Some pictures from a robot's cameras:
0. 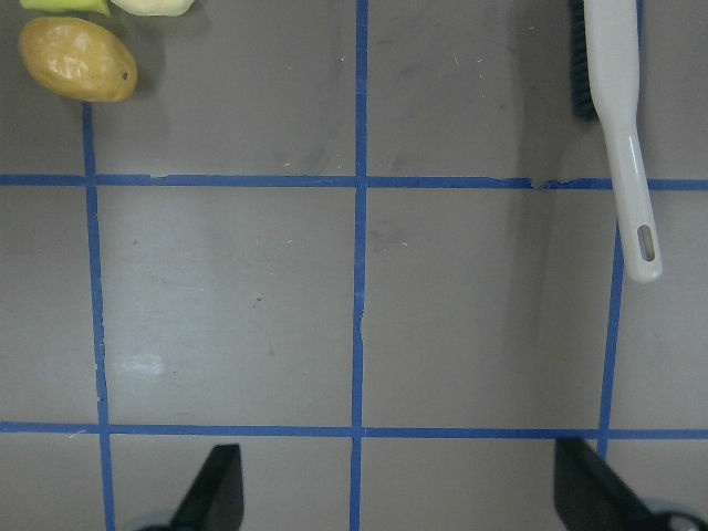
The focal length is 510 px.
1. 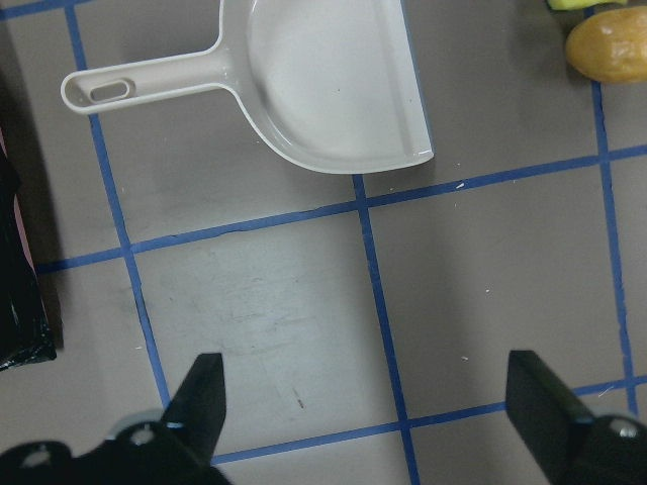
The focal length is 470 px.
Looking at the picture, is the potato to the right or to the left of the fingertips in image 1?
right
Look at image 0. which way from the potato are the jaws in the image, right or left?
right
